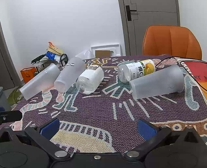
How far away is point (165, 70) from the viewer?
0.317 metres

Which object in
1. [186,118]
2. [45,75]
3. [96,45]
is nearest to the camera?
[186,118]

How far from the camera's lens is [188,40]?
711 millimetres

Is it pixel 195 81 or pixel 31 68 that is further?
pixel 31 68

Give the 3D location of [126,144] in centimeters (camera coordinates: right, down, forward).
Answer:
(4.8, 12.3, 22.6)

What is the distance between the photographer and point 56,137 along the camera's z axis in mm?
261

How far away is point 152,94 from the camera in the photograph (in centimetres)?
32.4

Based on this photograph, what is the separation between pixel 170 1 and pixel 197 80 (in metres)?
1.579

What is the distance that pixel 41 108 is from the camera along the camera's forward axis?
0.368 meters

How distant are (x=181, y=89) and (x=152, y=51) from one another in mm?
555

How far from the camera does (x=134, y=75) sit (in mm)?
402

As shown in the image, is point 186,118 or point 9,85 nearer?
point 186,118

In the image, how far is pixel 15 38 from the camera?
1994 mm

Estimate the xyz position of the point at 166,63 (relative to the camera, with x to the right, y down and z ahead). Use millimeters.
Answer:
(298, -101, 519)

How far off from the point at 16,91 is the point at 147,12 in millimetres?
2904

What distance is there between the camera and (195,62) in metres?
0.525

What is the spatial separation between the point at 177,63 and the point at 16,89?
2966mm

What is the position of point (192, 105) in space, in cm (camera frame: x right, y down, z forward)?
(24.8, 5.7, 27.0)

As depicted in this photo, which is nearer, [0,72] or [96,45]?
[96,45]

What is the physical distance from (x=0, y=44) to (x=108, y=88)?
286.7 cm

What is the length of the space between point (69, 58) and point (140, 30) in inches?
50.10

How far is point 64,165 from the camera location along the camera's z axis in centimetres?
4.5

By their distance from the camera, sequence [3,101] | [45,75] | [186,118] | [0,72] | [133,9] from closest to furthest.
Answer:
[186,118]
[45,75]
[3,101]
[133,9]
[0,72]
